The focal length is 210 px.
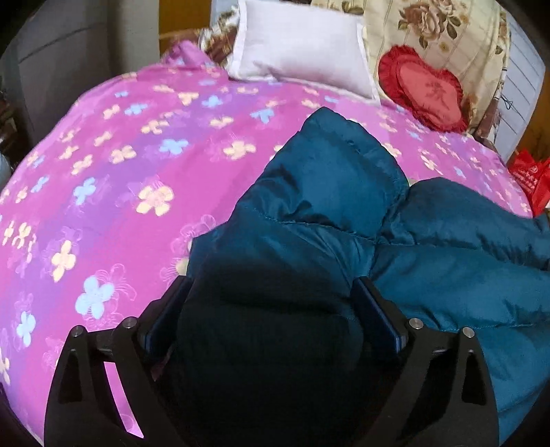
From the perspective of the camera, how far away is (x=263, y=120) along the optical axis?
0.909ft

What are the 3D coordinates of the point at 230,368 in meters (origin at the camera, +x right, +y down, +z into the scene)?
(-0.015, 0.051, 0.062)

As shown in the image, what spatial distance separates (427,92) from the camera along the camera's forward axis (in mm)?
511

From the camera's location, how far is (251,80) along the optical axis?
405 mm

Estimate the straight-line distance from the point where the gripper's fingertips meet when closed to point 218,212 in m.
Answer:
0.07

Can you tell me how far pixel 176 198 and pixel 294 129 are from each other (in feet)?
0.61

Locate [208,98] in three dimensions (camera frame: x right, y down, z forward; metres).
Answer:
(-0.116, -0.232, 0.324)

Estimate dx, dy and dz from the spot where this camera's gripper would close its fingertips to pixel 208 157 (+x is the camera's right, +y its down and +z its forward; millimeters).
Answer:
(-69, -108, 83)

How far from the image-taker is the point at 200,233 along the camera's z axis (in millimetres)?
155

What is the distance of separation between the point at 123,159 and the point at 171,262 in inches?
6.65

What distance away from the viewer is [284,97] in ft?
1.15

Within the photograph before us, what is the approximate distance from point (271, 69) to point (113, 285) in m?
0.53

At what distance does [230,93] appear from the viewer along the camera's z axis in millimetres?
347

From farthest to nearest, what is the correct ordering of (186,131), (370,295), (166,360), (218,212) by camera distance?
(186,131) > (218,212) > (370,295) > (166,360)

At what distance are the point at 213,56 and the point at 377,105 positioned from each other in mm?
531

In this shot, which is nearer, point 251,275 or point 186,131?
point 251,275

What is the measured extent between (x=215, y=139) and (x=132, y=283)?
0.19 m

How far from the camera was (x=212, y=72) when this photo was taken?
456 millimetres

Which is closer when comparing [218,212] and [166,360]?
[166,360]

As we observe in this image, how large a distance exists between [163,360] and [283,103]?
0.38 m

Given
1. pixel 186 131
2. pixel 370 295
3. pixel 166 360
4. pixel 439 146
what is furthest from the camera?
pixel 439 146

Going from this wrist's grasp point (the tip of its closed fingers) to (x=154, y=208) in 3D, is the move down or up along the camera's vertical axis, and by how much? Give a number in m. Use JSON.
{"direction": "up", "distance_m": 0.050}

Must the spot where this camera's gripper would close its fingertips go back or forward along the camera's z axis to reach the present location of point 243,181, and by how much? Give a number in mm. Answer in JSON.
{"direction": "forward", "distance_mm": 66}

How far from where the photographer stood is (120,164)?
0.20 metres

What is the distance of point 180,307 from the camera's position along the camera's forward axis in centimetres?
8.6

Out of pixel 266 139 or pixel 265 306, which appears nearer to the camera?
pixel 265 306

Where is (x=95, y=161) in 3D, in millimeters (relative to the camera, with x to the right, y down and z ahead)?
(-238, -87, 201)
